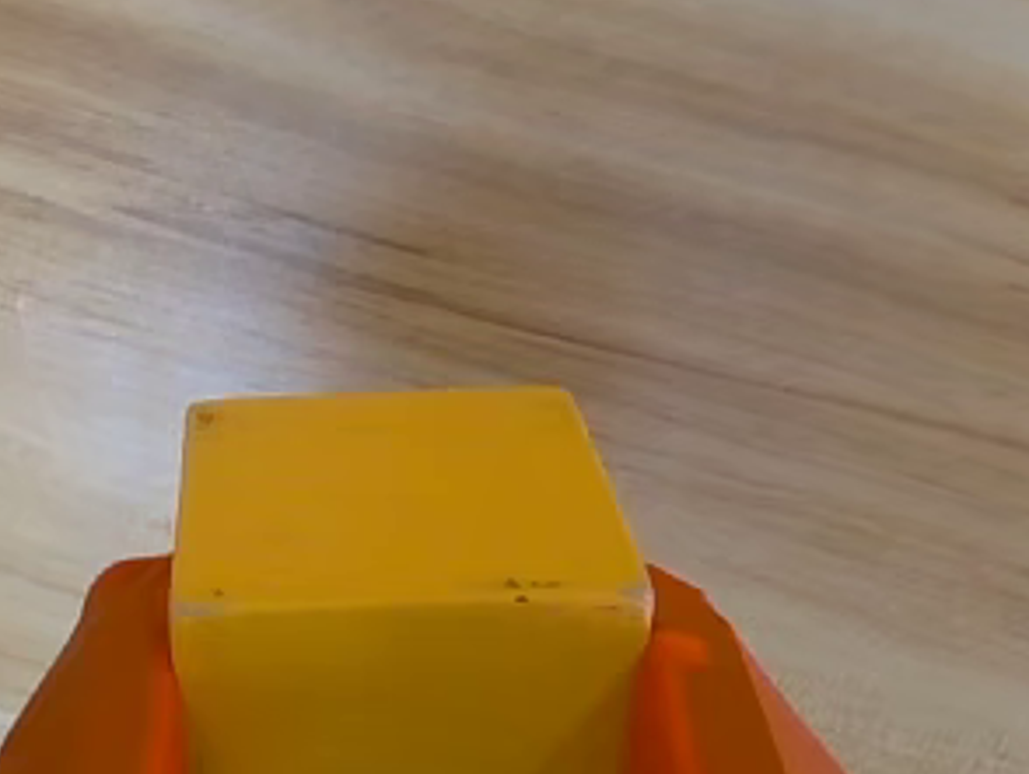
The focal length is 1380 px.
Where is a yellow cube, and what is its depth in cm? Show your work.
Position in the image: (411, 576)
Edges: (181, 669), (642, 650)
Size in pixels = sqrt((642 - 181)^2 + (669 - 650)^2) = 461 px
Real size ≈ 4.1 cm
Distance = focal length * real size / size in pixels = 1380 * 4.1 / 461 = 12.3 cm
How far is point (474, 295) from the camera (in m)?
0.22
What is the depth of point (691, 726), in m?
0.11
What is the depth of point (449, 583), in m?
0.12
